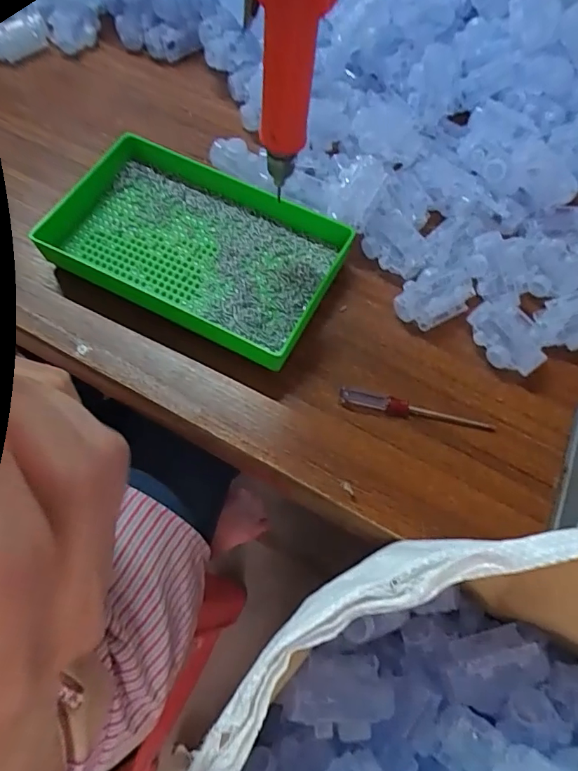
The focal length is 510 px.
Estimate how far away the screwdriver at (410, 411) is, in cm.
41.9
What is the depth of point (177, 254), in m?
0.450
